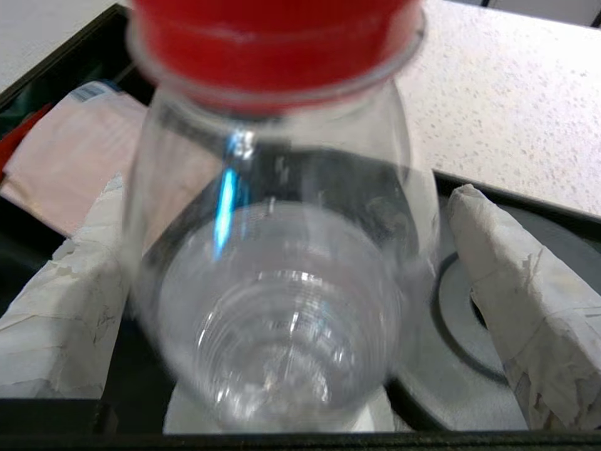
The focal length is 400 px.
spatial distance pixel (514, 98) to pixel (17, 25) (inches): 18.3
depth to pixel (17, 25) (inches): 14.8
foreground pick, pixel (563, 196) vs pixel (514, 98): pixel (563, 196)
distance from camera to pixel (500, 181) (inches): 11.3
nearer the camera, pixel (467, 171) or pixel (35, 202): pixel (35, 202)
pixel (426, 310) z-depth (inches): 7.9
